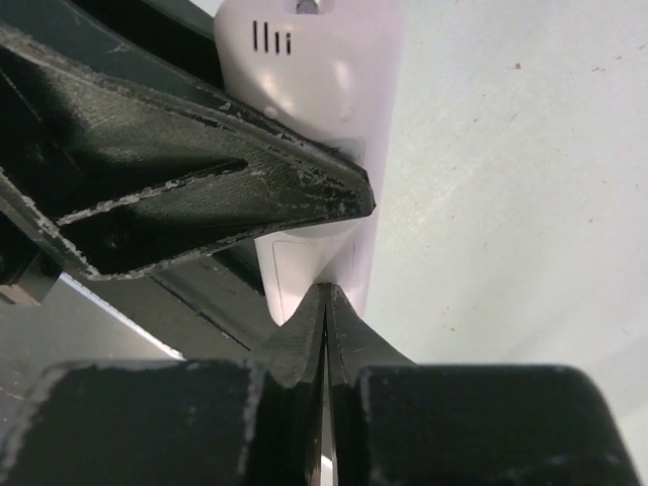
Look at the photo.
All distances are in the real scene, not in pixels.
* **point column 558, row 341–point column 333, row 198 distance:** 36.4 cm
* **farther of point column 529, row 145 and point column 156, row 309:** point column 156, row 309
* **depth at point column 449, row 354:** 39.8 cm
* **point column 308, row 41 depth (from camera):** 9.1 cm
